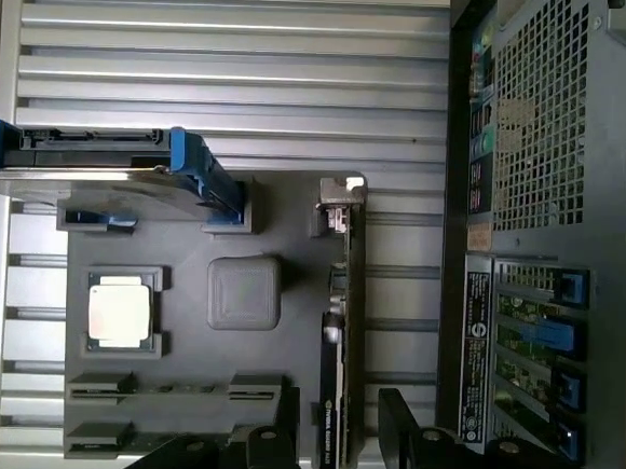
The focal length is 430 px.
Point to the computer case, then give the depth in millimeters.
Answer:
(544, 190), 203 millimeters

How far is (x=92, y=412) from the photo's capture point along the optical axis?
0.301 m

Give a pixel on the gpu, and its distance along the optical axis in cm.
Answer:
(343, 320), 23.9 cm

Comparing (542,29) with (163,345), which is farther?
(163,345)

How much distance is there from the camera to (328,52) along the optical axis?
12.78 inches

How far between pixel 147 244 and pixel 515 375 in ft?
0.869

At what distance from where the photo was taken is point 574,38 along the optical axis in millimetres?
186

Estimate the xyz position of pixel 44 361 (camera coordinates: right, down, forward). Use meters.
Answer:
(-0.201, 0.095, 0.311)

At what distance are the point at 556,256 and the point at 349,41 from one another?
0.223m

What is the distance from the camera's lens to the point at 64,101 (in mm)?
320

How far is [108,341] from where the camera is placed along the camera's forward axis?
293mm

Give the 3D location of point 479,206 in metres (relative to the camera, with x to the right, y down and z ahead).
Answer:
(0.110, -0.019, 0.281)

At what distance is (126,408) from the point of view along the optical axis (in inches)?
11.89

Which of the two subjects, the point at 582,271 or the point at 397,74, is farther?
the point at 397,74

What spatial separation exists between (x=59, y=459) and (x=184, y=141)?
292 mm

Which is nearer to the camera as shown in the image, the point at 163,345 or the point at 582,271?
the point at 582,271

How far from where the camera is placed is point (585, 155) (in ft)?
0.566

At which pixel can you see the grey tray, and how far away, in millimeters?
[190, 358], 306 millimeters

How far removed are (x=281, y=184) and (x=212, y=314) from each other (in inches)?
6.36

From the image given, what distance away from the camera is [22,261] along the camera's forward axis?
0.315 metres
